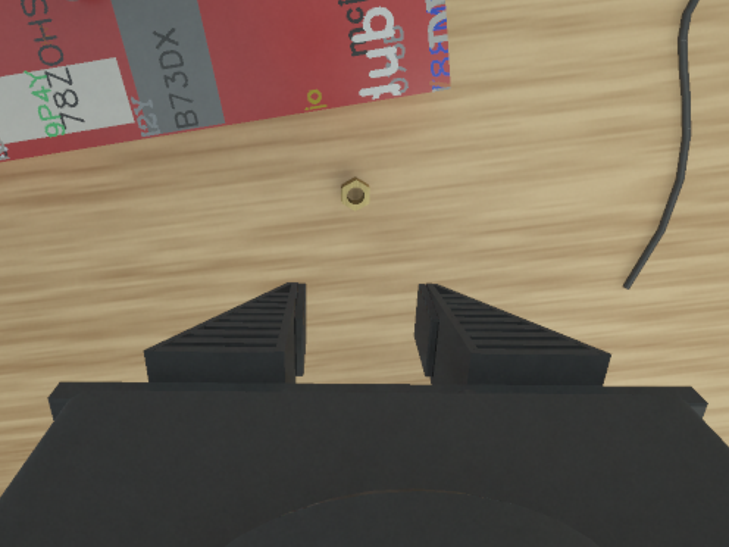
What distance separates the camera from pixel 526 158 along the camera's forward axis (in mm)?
240

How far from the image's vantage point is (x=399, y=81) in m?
0.193

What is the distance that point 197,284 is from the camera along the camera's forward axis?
25.2 centimetres

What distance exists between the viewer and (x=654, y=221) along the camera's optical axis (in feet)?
0.850

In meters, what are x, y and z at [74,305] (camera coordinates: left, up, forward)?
(0.147, -0.016, 0.250)

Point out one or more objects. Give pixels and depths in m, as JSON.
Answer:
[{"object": "nut", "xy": [360, 200], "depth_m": 0.237}, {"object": "book", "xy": [141, 19], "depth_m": 0.175}]

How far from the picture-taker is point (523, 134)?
235 mm

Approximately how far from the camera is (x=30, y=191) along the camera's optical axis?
0.225 metres

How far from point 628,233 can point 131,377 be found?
26.7 centimetres

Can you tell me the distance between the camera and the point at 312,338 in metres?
0.270

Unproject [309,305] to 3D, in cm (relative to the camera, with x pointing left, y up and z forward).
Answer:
(2.9, -1.6, 26.2)

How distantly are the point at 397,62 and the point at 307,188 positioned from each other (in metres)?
0.072

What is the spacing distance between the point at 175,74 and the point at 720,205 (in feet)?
0.844

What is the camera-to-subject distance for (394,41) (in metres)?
0.187

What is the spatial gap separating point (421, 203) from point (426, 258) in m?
0.029
